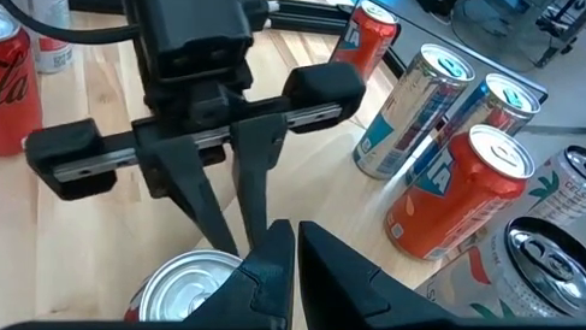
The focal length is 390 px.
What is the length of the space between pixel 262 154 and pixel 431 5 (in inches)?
145.99

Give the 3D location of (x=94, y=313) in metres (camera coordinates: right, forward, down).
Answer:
(-0.151, 0.285, 0.113)

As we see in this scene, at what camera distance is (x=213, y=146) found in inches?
9.32

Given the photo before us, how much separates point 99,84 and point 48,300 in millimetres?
261

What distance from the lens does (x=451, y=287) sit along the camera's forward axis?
209mm

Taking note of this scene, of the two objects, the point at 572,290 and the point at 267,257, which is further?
the point at 572,290

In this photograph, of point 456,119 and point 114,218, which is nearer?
point 114,218

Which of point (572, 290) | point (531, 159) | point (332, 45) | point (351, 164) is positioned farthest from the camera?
point (332, 45)

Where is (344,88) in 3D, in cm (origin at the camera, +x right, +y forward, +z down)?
(2.9, 22.7, -4.3)

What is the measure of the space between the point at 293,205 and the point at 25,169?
249 millimetres

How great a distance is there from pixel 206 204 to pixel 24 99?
225 millimetres

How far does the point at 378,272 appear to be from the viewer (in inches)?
2.92

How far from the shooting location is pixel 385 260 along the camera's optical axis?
0.36m

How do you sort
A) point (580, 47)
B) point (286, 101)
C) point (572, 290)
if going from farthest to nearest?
point (580, 47) → point (286, 101) → point (572, 290)

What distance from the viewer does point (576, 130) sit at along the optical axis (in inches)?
112.02

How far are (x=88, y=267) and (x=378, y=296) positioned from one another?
30.7 cm

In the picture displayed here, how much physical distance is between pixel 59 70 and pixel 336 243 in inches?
18.21

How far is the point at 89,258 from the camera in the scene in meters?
0.31

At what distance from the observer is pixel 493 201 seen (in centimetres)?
30.2

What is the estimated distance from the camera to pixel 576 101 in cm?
319.1

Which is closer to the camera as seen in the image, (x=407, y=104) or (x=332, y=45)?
(x=407, y=104)

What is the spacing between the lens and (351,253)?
83 mm

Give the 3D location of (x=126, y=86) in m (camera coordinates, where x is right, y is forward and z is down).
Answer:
(-0.200, 0.461, -0.095)
